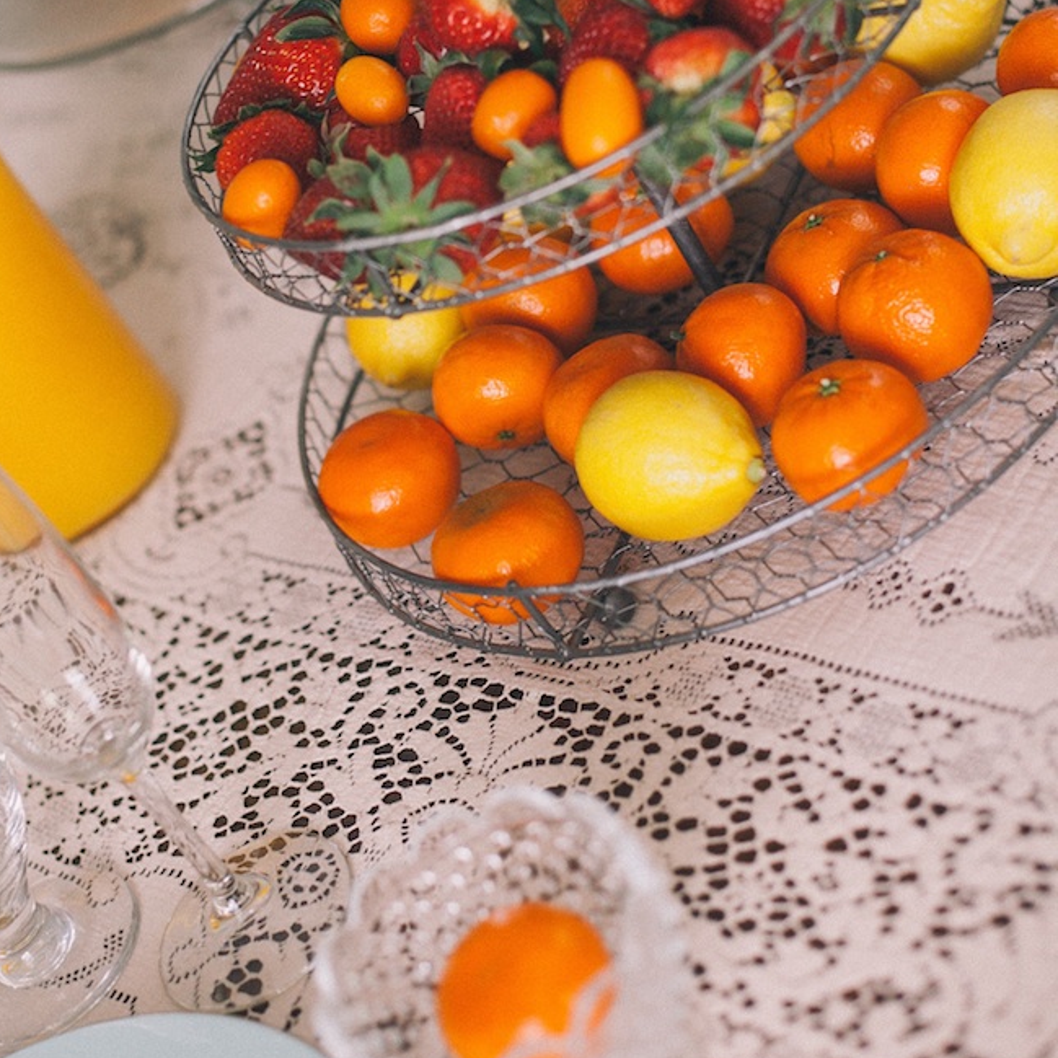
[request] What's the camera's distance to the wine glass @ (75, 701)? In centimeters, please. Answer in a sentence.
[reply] The camera is 78.0 cm from the wine glass @ (75, 701).
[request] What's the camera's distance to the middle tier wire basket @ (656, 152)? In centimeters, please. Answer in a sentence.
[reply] The camera is 72.4 cm from the middle tier wire basket @ (656, 152).
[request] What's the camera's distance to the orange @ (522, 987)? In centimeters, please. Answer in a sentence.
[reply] The camera is 65.0 cm from the orange @ (522, 987).
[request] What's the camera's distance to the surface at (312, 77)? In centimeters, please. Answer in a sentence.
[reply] The camera is 84.9 cm from the surface at (312, 77).
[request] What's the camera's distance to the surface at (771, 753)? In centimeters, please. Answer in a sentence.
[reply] The camera is 76.0 cm from the surface at (771, 753).
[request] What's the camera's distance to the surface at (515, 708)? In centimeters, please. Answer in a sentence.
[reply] The camera is 81.5 cm from the surface at (515, 708).
